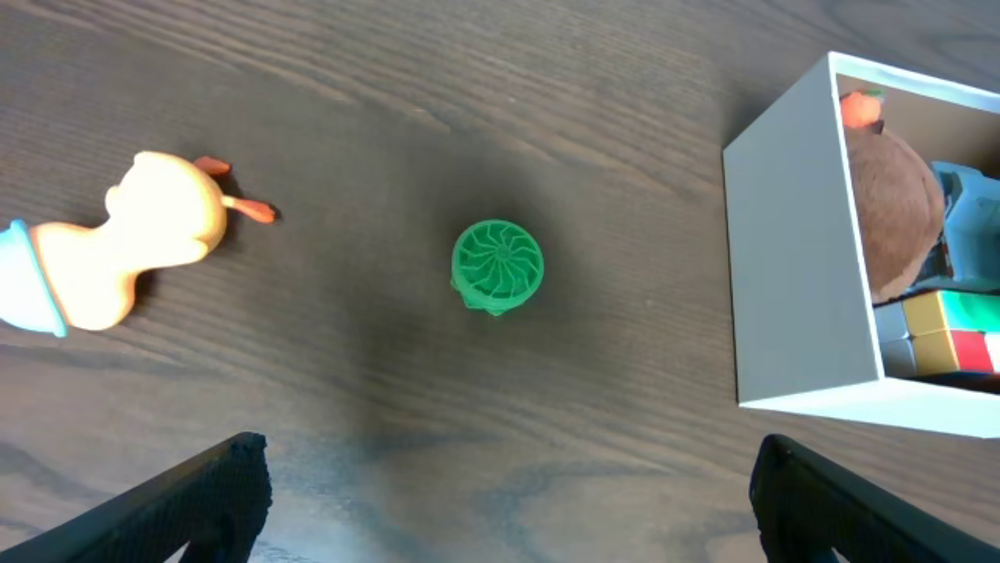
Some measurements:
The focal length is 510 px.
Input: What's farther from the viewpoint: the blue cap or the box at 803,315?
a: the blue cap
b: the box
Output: b
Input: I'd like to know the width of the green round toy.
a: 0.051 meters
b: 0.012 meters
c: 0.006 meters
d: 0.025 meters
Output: a
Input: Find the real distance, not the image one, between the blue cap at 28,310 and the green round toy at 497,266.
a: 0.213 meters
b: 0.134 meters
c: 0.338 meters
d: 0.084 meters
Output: a
